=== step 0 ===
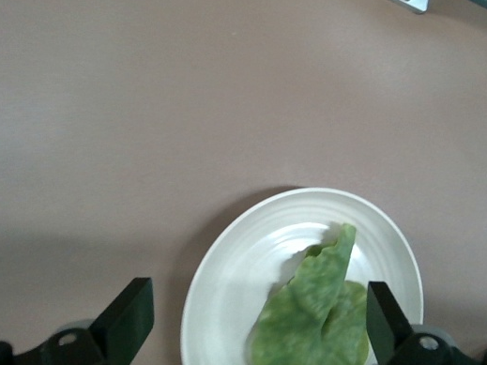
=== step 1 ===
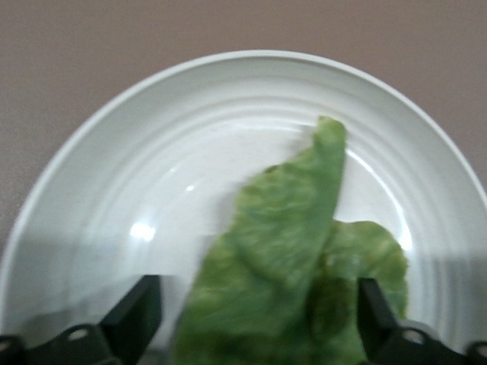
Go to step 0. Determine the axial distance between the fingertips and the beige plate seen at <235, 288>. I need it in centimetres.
10.4 cm

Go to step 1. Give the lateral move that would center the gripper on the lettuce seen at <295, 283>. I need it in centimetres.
Right by 1.5 cm

